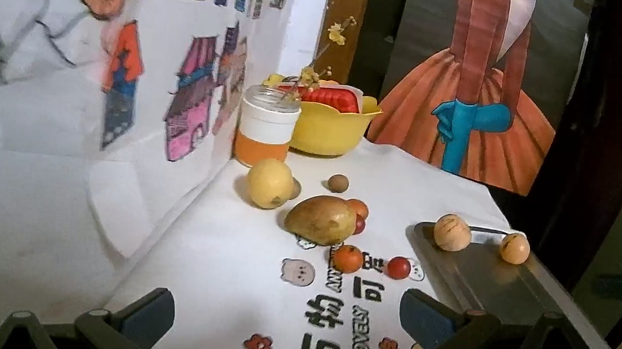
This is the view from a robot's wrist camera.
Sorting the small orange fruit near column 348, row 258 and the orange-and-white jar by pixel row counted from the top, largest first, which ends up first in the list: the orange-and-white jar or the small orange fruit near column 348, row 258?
the small orange fruit
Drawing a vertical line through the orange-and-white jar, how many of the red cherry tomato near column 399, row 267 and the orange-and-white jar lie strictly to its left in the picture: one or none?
none
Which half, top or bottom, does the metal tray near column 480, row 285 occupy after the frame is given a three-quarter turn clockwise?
top
